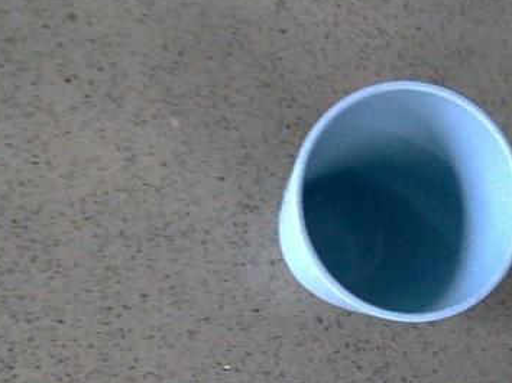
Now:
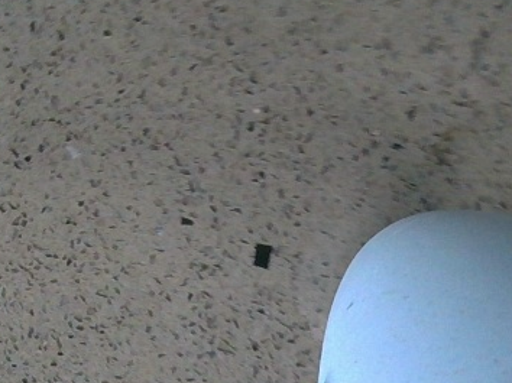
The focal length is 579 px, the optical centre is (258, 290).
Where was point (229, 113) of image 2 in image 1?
[276, 117]
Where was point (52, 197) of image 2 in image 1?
[155, 147]
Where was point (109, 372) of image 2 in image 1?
[172, 267]
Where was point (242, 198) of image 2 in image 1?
[277, 168]
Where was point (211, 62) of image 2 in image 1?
[269, 87]
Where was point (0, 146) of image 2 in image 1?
[127, 110]
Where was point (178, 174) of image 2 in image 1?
[239, 147]
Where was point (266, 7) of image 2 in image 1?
[305, 63]
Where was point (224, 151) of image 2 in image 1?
[270, 138]
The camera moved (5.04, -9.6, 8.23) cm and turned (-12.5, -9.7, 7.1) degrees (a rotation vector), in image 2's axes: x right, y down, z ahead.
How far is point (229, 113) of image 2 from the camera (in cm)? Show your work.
In image 1: (276, 117)
Lens distortion: small
With the camera's turn undone = (276, 117) rotated by (12.5, 9.7, -7.1) degrees = (350, -45)
Disparity in y = -45 - 113 = -158 px
Pixels from centre = -45 - 290 = -335 px
Depth = (focal length × move down - pixels from centre × move ahead) / disparity = (579 × (-9.6) - (-335) × 8.23) / (-158) = (-5558.4 - (-2757.05)) / (-158) = -2801.35 / (-158) = 17.7 cm
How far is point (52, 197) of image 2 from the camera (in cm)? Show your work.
In image 1: (155, 147)
Lens distortion: small
With the camera's turn undone = (155, 147) rotated by (12.5, 9.7, -7.1) degrees = (224, 16)
Disparity in y = 16 - 197 = -181 px
Pixels from centre = 16 - 290 = -274 px
Depth = (focal length × move down - pixels from centre × move ahead) / disparity = (579 × (-9.6) - (-274) × 8.23) / (-181) = (-5558.4 - (-2255.02)) / (-181) = -3303.38 / (-181) = 18.3 cm
